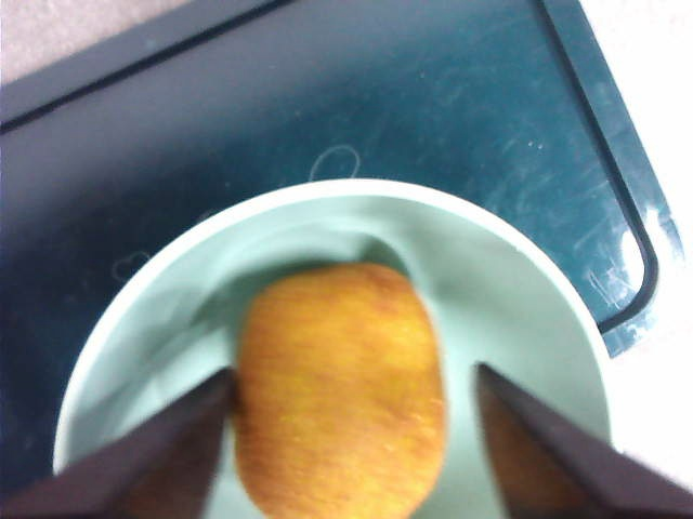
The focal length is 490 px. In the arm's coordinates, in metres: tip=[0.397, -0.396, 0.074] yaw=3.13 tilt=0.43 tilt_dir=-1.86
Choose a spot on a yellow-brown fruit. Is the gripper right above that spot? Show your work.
Yellow-brown fruit: pixel (341, 390)
Spot straight below the gripper: (358, 377)
Gap right in the image: about -0.005 m
Gap up in the image: about -0.001 m
Image right, in the arm's axes = (cos(yaw), sin(yaw)) = (cos(3.13), sin(3.13)) = (-1.000, 0.012)
Image up, in the arm's axes = (-sin(yaw), cos(yaw)) = (-0.012, -1.000)
Move = gap right * image right + gap up * image up = -0.005 * (-1.000, 0.012) + (-0.001) * (-0.012, -1.000) = (0.005, 0.001) m
Goal = tip + move = (0.397, -0.396) + (0.005, 0.001) = (0.402, -0.395) m
Distance to move = sqrt(0.005^2 + 0.001^2) = 0.005 m
Lined up (within 0.02 m)? 0.005 < 0.02, so yes
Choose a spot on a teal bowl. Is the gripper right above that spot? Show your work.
Teal bowl: pixel (541, 324)
Spot straight below the gripper: (358, 377)
Gap right in the image: about 0.047 m
Gap up in the image: about 0.013 m
Image right, in the arm's axes = (cos(yaw), sin(yaw)) = (cos(3.13), sin(3.13)) = (-1.000, 0.012)
Image up, in the arm's axes = (-sin(yaw), cos(yaw)) = (-0.012, -1.000)
Move = gap right * image right + gap up * image up = 0.047 * (-1.000, 0.012) + 0.013 * (-0.012, -1.000) = (-0.047, -0.012) m
Goal = tip + move = (0.397, -0.396) + (-0.047, -0.012) = (0.350, -0.408) m
Distance to move = sqrt((-0.047)^2 + (-0.012)^2) = 0.049 m
Lined up (within 0.02 m)? 0.049 >= 0.02, so no
